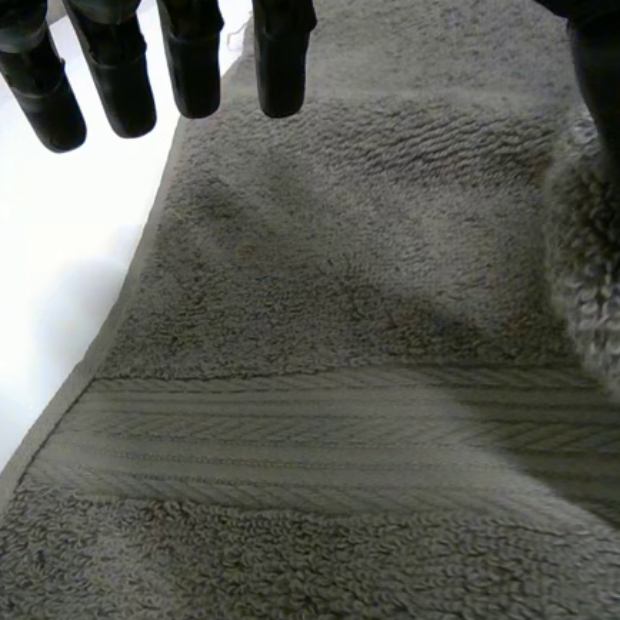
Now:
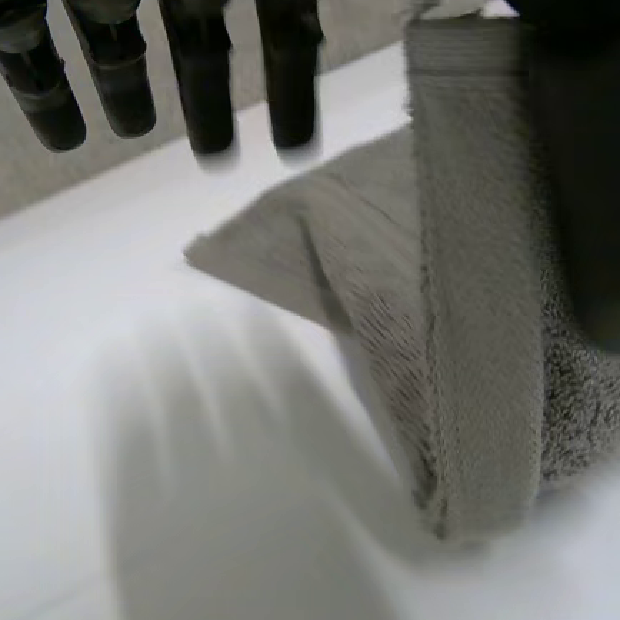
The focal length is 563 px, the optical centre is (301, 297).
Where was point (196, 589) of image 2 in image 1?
out of view
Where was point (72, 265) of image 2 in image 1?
out of view
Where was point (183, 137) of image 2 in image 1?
out of view
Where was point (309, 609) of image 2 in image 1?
out of view
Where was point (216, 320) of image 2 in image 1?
out of view
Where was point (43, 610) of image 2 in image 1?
out of view
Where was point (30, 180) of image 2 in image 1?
out of view
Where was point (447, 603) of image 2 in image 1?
out of view
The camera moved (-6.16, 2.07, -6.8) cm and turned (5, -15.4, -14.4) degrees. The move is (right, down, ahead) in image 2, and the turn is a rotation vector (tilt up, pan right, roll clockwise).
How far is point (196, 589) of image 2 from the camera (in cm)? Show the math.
Same point in image 1: out of view, so can't triangulate
Depth by eye ~ 17.2 cm
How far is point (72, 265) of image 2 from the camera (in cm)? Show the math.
Same point in image 1: out of view, so can't triangulate
Depth by eye ~ 42.6 cm
